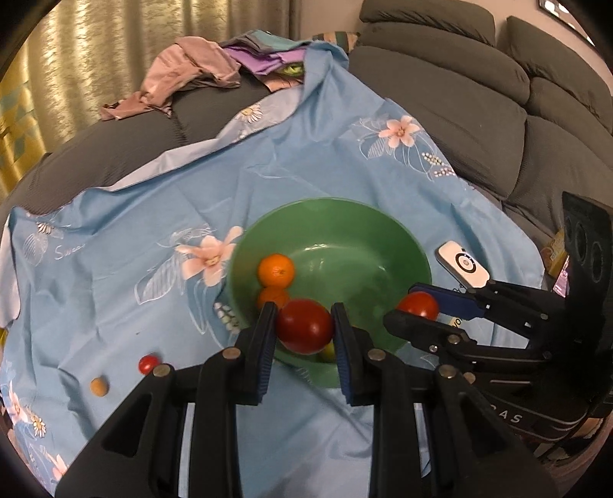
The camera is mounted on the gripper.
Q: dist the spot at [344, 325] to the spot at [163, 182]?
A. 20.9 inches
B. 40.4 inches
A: A
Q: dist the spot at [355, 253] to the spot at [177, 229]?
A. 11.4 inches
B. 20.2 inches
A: A
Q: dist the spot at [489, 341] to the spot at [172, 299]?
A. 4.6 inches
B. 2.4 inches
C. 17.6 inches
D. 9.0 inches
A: C
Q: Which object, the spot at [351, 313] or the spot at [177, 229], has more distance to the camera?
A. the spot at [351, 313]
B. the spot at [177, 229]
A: B
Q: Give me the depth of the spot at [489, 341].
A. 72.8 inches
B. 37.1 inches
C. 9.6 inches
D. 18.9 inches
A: C
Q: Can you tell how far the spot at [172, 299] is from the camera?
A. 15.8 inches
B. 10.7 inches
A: B
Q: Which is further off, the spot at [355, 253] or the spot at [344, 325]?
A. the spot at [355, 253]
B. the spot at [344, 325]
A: A
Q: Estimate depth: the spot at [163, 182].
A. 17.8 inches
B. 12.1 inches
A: A
